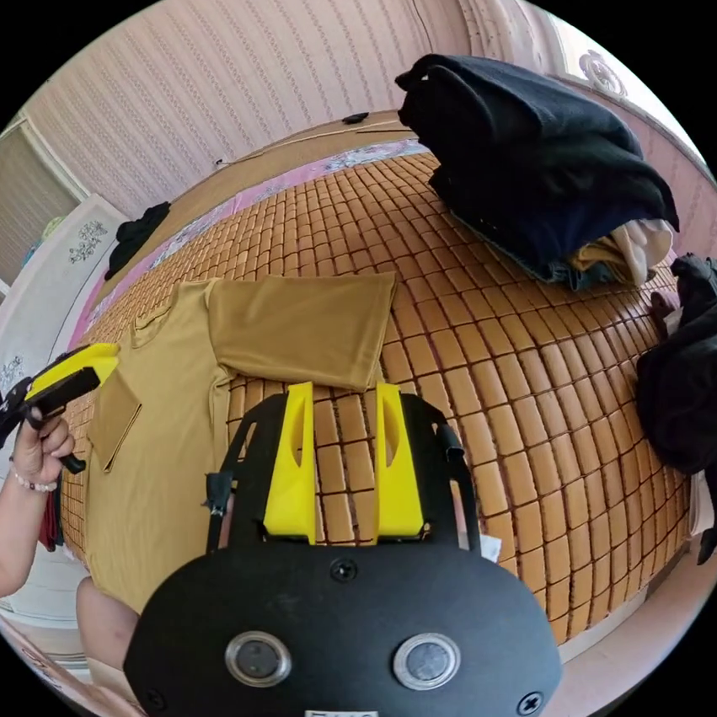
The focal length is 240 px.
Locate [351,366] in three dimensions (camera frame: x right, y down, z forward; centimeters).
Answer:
(-0.6, 0.6, 19.9)

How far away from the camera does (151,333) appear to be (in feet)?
1.075

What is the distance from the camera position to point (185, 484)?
179 mm

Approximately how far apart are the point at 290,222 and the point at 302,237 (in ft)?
0.206

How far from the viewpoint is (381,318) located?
21.7cm

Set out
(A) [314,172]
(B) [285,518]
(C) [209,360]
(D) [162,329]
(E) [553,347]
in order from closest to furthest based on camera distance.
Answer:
1. (B) [285,518]
2. (E) [553,347]
3. (C) [209,360]
4. (D) [162,329]
5. (A) [314,172]

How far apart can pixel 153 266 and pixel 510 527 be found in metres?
0.889

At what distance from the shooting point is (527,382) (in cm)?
16.0

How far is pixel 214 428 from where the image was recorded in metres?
0.200

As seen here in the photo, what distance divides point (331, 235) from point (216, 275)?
0.667 feet

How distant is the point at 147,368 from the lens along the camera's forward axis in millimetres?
287

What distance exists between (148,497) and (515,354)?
41.2 cm

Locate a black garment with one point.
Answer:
(137, 229)

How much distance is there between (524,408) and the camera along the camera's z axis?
0.152 m

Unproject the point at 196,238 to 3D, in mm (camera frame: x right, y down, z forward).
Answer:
(-400, -318, 477)

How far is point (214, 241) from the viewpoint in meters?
0.412

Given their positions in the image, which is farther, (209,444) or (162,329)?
(162,329)

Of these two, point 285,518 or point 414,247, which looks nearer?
point 285,518

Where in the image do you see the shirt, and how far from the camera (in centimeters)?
(158, 444), 21.1 centimeters
